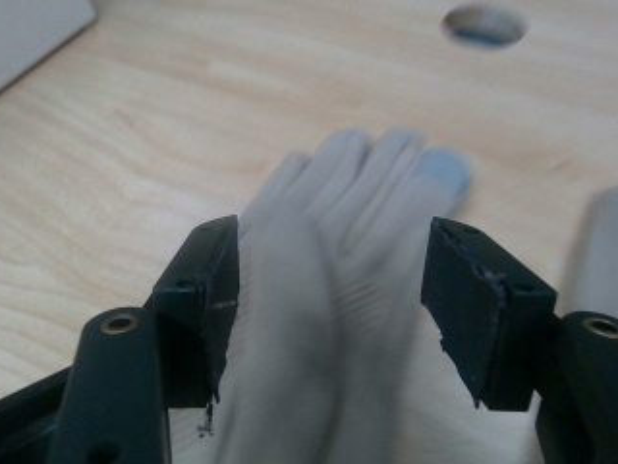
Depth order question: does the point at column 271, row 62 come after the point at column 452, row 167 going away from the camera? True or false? True
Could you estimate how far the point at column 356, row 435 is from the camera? 12.1 cm
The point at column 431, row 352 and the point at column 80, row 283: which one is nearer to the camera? The point at column 431, row 352
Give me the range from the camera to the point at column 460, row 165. 19.5 cm
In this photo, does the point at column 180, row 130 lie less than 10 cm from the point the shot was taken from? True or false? False
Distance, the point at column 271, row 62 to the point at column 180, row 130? 7.4 cm
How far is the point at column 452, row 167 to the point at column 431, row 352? 8.4 cm
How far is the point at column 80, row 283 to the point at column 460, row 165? 17.5 cm
